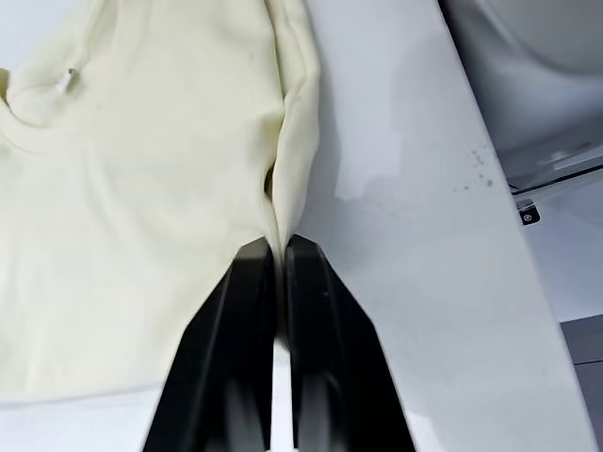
Q1. What's the range from the camera to the point at [301, 147]? Measure in m. A rough figure will do. Just the number.
A1. 0.10

Q2. Which of the point at [341, 296] and the point at [271, 45] is at the front, depth-wise?
A2. point at [341, 296]

Q3. If I'm looking through this camera, how far away is the point at [342, 298]? Measure in m. A rough figure will do. Just the number.
A3. 0.06

Q4. For this image, is the point at [15, 92] less than 0.14 m away from the camera? Write 1 for yes and 0 for no.
A4. 0

Q5. What's the 3D distance the point at [301, 147] to the point at [399, 238]? Measure in m. A rough figure will do. Just the number.
A5. 0.05

Q6. What distance is the point at [447, 229] from the camera at? Measure in m. A rough figure will do. Just the number.
A6. 0.10

